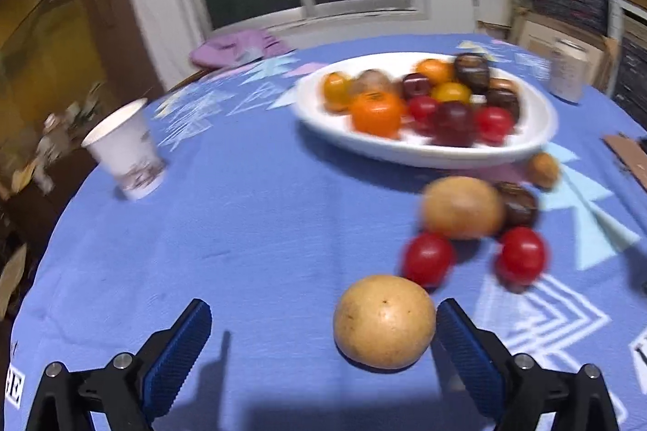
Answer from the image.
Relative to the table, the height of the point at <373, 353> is 20 millimetres.
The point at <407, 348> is 21 millimetres above the table.
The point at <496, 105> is 36 millimetres above the table.
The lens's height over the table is 130 millimetres.
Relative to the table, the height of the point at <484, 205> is 38 millimetres.
